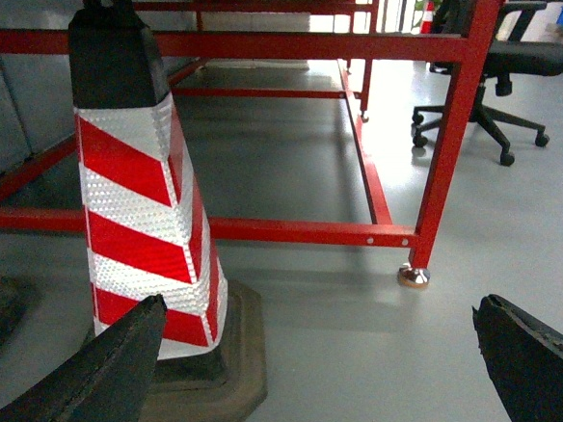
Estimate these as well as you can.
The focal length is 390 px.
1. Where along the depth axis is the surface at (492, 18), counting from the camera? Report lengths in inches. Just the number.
25.2
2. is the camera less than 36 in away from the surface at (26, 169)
nope
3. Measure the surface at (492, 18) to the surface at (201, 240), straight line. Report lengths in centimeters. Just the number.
60.8
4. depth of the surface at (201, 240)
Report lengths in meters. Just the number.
0.651
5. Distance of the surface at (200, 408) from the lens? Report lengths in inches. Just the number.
25.5
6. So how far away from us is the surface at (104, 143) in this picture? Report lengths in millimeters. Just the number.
509
